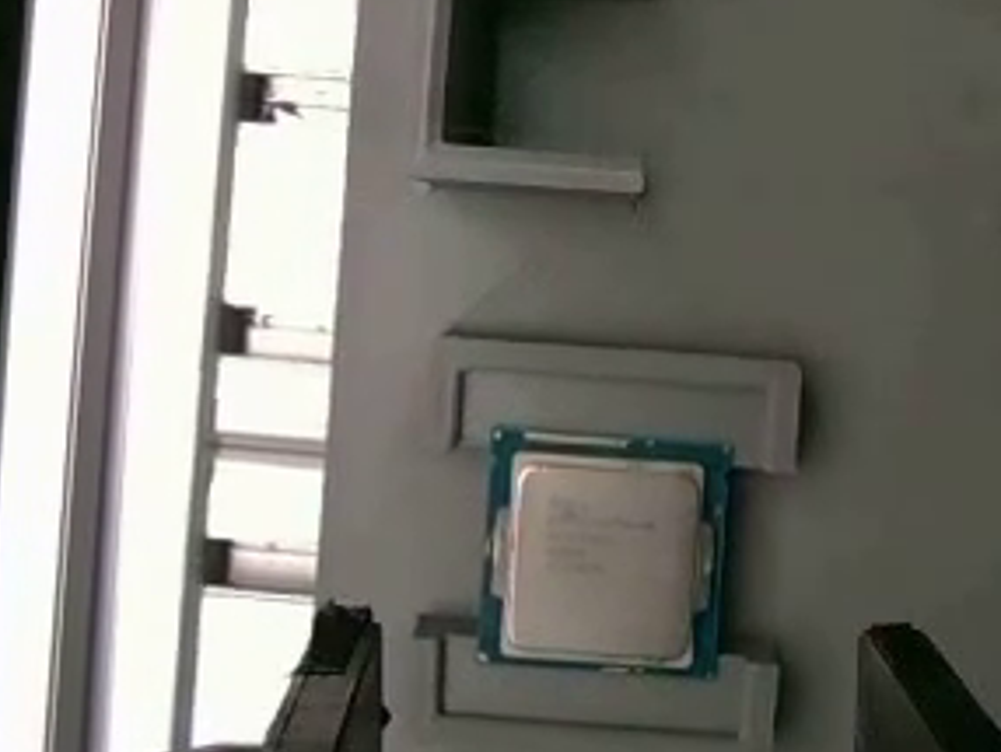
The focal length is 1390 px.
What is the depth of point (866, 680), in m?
0.141
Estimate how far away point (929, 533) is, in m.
0.228
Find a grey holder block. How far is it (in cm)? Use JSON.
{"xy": [544, 386], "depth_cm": 21.9}
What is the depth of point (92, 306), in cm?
23.7
